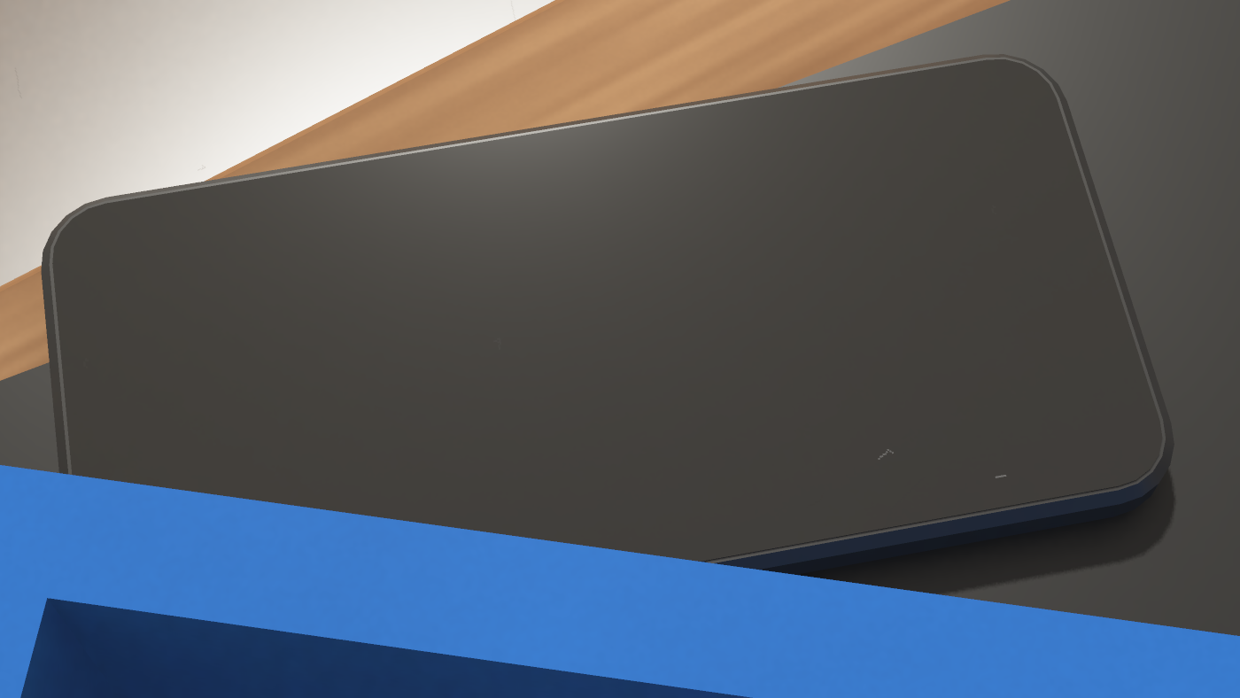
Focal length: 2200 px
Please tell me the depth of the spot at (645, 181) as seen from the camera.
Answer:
Looks like 31.7 cm.
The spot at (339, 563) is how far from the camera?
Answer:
About 17.5 cm from the camera.
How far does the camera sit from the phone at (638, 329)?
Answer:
Its depth is about 30.7 cm.
